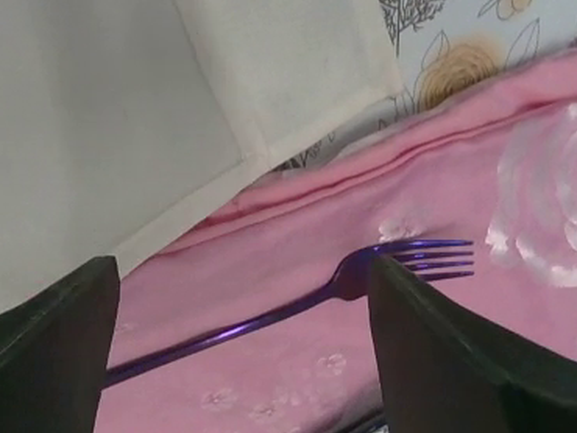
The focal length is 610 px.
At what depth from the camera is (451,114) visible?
0.241 m

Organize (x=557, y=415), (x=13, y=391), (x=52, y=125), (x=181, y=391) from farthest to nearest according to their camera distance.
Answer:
1. (x=181, y=391)
2. (x=52, y=125)
3. (x=13, y=391)
4. (x=557, y=415)

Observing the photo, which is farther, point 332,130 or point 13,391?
point 332,130

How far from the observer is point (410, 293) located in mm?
117

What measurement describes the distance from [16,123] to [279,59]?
9.1cm

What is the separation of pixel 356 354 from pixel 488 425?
0.210m

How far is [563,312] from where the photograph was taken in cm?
32.1

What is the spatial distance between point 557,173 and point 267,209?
0.135 metres

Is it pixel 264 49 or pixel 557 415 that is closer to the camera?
pixel 557 415

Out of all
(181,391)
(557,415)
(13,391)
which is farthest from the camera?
(181,391)

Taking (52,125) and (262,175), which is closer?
(52,125)

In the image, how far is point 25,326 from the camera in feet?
0.311

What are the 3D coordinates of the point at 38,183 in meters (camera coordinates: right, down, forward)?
(-0.083, -0.011, 0.198)

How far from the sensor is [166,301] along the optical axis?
224 millimetres

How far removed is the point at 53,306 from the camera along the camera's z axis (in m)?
0.104

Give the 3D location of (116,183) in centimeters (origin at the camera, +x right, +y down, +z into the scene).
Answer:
(-6.0, -1.2, 20.9)

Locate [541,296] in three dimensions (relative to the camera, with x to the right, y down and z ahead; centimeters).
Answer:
(12.4, 3.9, 31.1)

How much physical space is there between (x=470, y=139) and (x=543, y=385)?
0.604 ft

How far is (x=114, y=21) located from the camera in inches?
7.31

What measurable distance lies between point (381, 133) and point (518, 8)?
0.251ft

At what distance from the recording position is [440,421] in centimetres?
9.7

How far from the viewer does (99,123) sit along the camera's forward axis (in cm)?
19.7

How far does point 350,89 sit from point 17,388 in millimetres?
173
